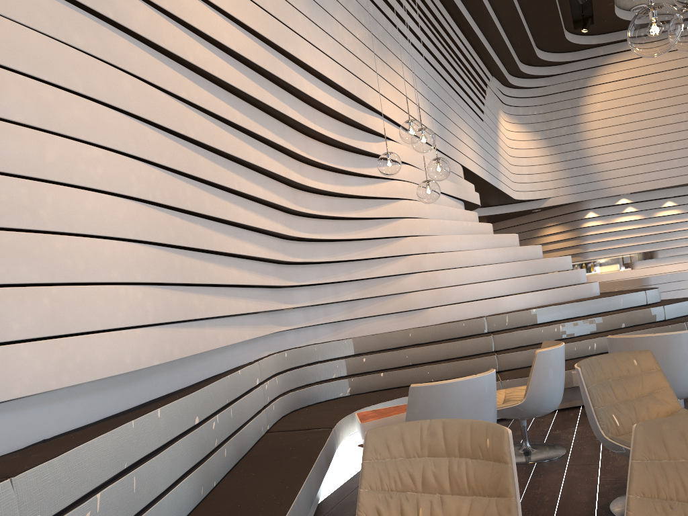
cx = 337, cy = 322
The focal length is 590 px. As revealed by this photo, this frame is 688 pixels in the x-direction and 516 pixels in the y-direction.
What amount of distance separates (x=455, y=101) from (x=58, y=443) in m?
7.54

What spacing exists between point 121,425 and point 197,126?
162 centimetres

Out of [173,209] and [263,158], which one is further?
[263,158]

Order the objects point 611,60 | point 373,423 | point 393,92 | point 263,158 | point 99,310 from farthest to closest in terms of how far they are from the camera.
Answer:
point 611,60 > point 393,92 > point 373,423 > point 263,158 > point 99,310

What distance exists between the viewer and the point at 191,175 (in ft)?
9.89

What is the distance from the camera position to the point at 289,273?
482 centimetres

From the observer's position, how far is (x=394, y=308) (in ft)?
18.8

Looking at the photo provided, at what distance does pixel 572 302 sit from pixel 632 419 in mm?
3555

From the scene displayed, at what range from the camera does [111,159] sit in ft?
7.81

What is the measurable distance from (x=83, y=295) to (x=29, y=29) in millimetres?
932

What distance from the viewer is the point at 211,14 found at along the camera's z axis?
310cm

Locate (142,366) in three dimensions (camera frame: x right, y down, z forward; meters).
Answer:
(-0.81, 0.18, 2.46)

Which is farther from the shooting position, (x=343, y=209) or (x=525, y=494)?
(x=343, y=209)

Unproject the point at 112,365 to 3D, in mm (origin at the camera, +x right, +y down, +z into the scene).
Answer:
(-859, 167, 2265)

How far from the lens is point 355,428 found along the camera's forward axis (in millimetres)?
4738

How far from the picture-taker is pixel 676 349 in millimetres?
3822

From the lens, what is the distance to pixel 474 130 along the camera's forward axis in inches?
361

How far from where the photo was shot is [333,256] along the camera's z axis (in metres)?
5.24

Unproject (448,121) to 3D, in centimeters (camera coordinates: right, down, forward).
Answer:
(143, -257, 760)

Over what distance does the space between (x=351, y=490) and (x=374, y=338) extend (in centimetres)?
200

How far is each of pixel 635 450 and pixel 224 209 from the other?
244cm

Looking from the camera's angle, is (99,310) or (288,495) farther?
(288,495)

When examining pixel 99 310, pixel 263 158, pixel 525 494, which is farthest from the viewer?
pixel 263 158
